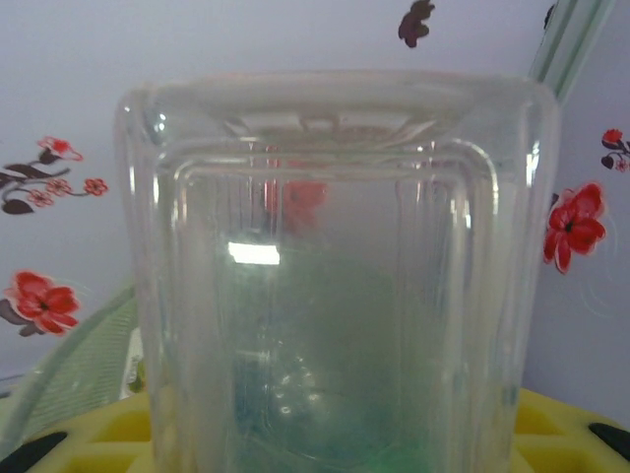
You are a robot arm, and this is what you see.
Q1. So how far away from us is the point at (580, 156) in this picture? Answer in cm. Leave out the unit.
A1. 41.3

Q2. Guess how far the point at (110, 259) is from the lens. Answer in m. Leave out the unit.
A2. 0.445

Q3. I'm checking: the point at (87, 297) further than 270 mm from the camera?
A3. yes

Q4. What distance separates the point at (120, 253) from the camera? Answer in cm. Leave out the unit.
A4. 44.3

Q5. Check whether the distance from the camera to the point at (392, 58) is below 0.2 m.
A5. no

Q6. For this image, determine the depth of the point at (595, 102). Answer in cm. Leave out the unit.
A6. 38.8

